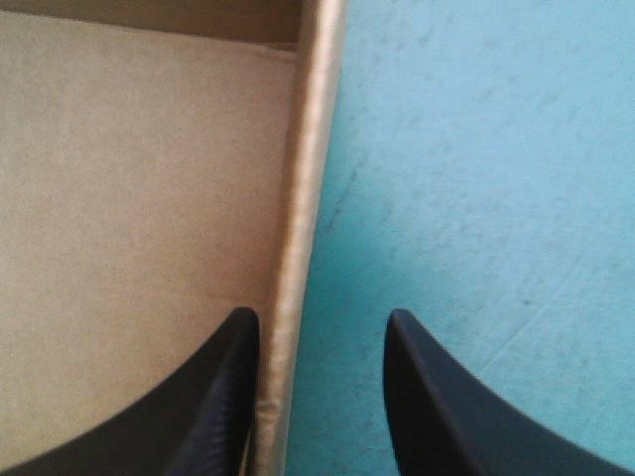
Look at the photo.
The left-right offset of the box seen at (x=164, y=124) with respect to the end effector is 5.6 centimeters left.
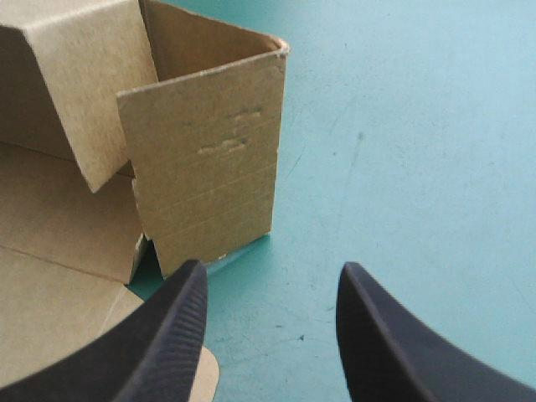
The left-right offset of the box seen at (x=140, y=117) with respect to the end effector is 6.7 centimeters left.
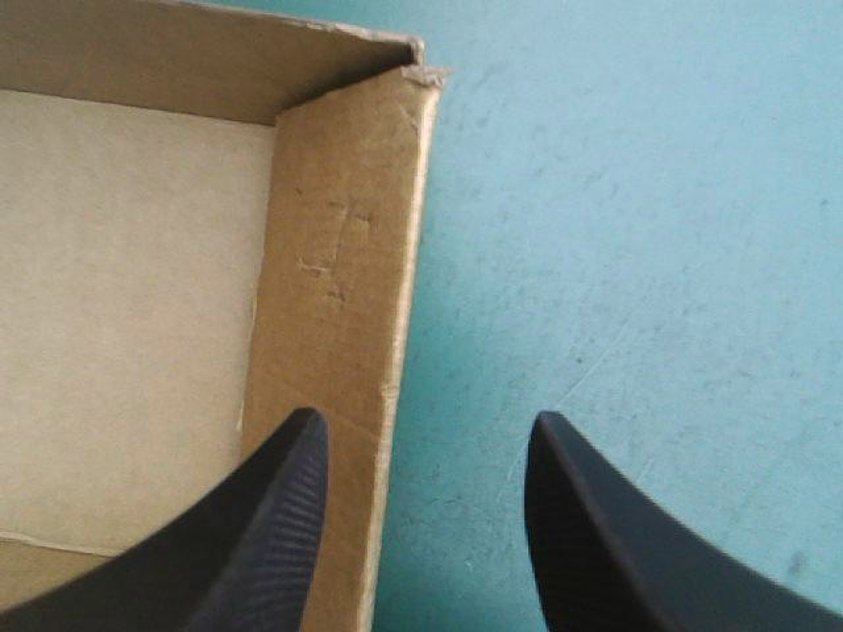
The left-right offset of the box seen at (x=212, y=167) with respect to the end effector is 8.4 centimeters left.
